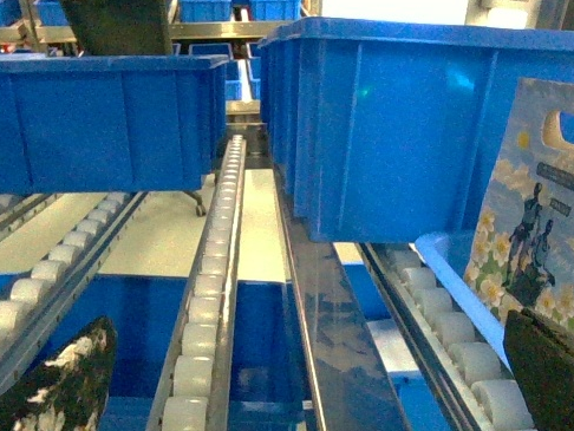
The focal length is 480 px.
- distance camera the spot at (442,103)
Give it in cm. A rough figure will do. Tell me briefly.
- 36 cm.
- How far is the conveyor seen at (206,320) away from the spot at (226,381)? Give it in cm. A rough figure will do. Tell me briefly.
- 6 cm
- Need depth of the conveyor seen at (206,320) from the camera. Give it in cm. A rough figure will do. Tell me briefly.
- 34 cm.
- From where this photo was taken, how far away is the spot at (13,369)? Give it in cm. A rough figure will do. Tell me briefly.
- Roughly 32 cm.
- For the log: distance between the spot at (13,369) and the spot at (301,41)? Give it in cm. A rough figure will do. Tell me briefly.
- Looks like 31 cm.
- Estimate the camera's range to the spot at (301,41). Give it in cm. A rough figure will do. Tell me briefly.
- Approximately 37 cm.
